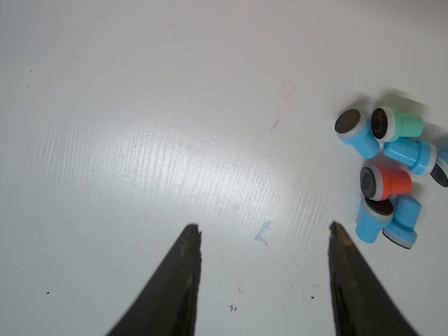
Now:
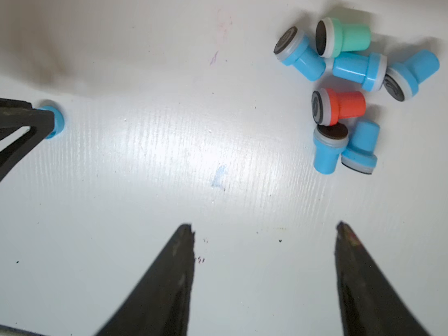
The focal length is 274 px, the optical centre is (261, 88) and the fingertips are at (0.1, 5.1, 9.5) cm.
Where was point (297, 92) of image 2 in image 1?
[347, 164]
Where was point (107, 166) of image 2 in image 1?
[157, 210]
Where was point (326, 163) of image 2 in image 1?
[368, 233]
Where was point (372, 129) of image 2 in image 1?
[413, 207]
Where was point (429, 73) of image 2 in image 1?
out of view
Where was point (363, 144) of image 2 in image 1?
[405, 220]
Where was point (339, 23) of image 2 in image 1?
[397, 113]
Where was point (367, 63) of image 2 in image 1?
[418, 151]
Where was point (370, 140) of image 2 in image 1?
[412, 217]
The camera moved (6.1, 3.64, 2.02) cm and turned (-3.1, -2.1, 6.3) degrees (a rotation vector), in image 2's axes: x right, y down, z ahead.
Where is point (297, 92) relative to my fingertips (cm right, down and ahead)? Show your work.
Same point in image 1: (347, 164)
Lens distortion: small
With the camera's turn undone = (347, 164) rotated by (3.1, 2.1, -6.3) degrees = (364, 139)
Shift in x = 364 - 297 = 67 px
Pixels from centre = 364 - 261 = 103 px
Depth = (focal length * move right - pixels from centre * move ahead) / shift = (274 * 6.1 - 103 * 2.02) / 67 = (1671.4 - 208.06) / 67 = 1463.34 / 67 = 21.8 cm
Right of the camera = (x - centre x) * depth / focal length = (297 - 261) * 21.8 / 274 = 2.9 cm
Down from the camera = (y - centre y) * depth / focal length = (92 - 88) * 21.8 / 274 = 0.3 cm
From the fingertips = (right, down, depth) - fingertips = (2.9, 0.3, 21.8) - (0.1, 5.1, 9.5) = (2.8, -4.8, 12.3) cm
Between the fingers? no
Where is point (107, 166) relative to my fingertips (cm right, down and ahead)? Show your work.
Same point in image 1: (157, 210)
Lens distortion: small
With the camera's turn undone = (157, 210) rotated by (3.1, 2.1, -6.3) degrees = (183, 201)
Shift in x = 183 - 107 = 76 px
Pixels from centre = 183 - 261 = -78 px
Depth = (focal length * move right - pixels from centre * move ahead) / shift = (274 * 6.1 - (-78) * 2.02) / 76 = (1671.4 - (-157.56)) / 76 = 1828.96 / 76 = 24.1 cm
Right of the camera ~ -13.6 cm
Down from the camera ~ 6.4 cm
From the fingertips = (right, down, depth) - fingertips = (-13.6, 6.4, 24.1) - (0.1, 5.1, 9.5) = (-13.7, 1.3, 14.6) cm
Between the fingers? no
